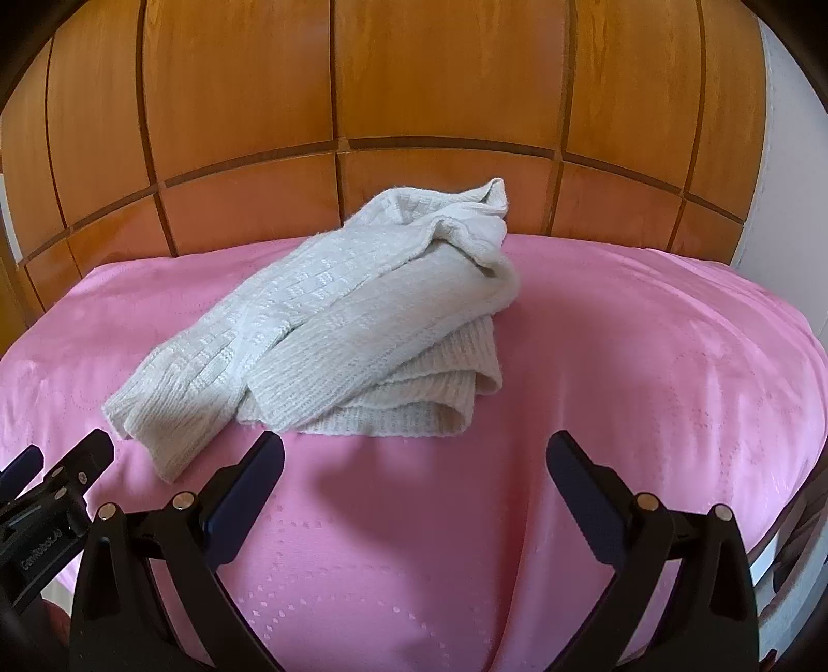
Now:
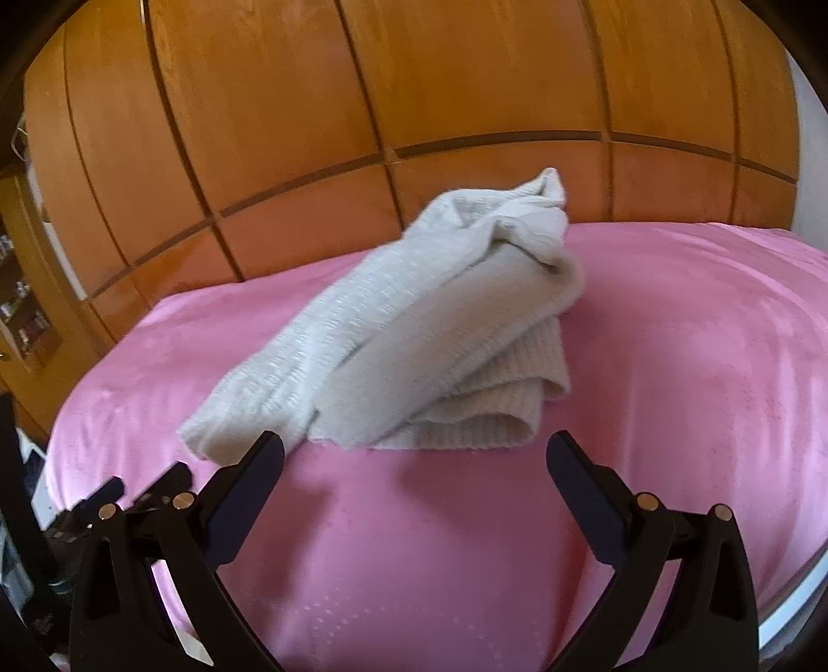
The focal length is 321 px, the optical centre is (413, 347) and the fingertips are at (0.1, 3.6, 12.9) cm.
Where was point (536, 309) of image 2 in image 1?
[472, 307]
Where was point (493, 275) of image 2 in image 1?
[431, 272]
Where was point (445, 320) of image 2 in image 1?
[381, 309]
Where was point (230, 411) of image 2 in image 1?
[157, 387]
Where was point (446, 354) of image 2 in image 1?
[382, 342]
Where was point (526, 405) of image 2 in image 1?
[460, 396]
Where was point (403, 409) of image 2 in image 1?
[337, 393]
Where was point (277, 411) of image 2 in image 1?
[204, 389]
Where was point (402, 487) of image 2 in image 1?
[334, 473]
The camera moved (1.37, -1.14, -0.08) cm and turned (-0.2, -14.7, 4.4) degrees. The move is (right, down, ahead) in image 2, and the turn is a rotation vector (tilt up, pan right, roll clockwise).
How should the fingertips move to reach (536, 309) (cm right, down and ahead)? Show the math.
Match in image 1: (472, 307)
Lens distortion: too large to triangulate
Depth ≈ 24.8 cm
Right of the camera ≈ 10.0 cm
Down from the camera ≈ -3.1 cm
Offset = (right, down, depth) - fingertips = (10.0, -3.1, 24.8) - (0.1, 3.6, 12.9) = (9.9, -6.7, 11.9) cm
Between the fingers? no
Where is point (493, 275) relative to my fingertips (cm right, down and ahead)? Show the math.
Match in image 1: (431, 272)
Lens distortion: too large to triangulate
Depth ≈ 30.4 cm
Right of the camera ≈ 7.9 cm
Down from the camera ≈ -7.1 cm
Offset = (right, down, depth) - fingertips = (7.9, -7.1, 30.4) - (0.1, 3.6, 12.9) = (7.8, -10.7, 17.5) cm
Between the fingers? no
